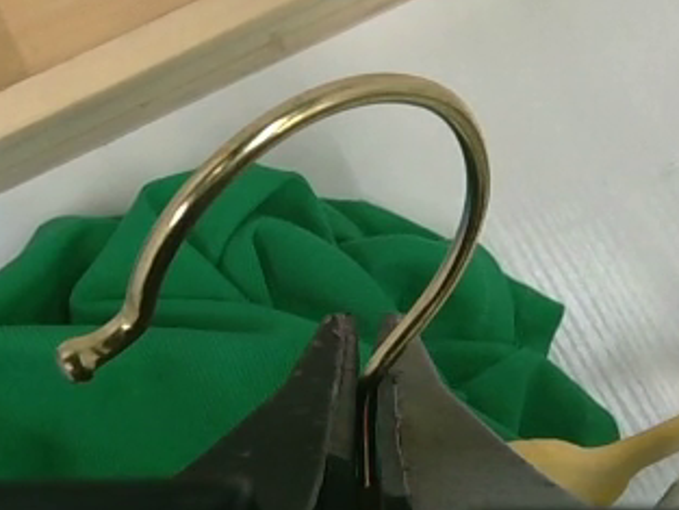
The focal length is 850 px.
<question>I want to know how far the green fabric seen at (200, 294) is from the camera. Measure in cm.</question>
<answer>27.6</answer>
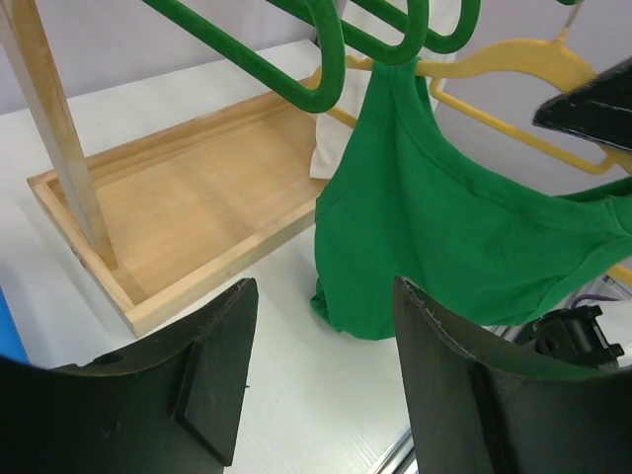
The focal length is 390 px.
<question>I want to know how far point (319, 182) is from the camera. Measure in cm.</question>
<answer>65.3</answer>
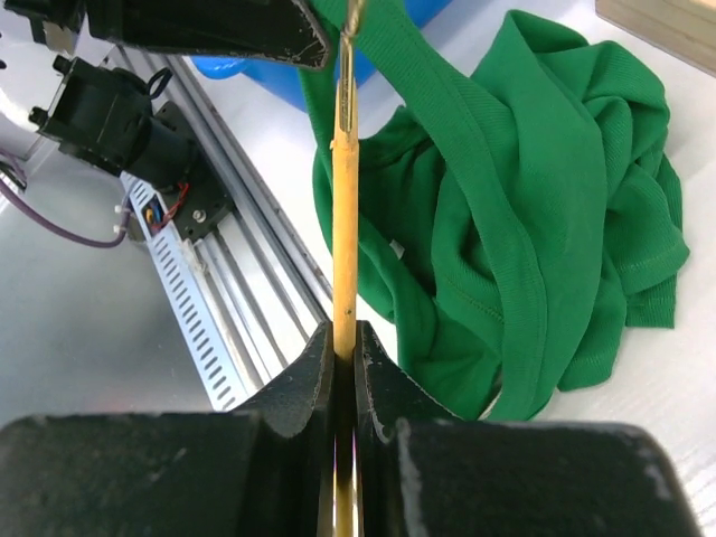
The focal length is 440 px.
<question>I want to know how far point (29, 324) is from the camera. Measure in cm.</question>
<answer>57.2</answer>
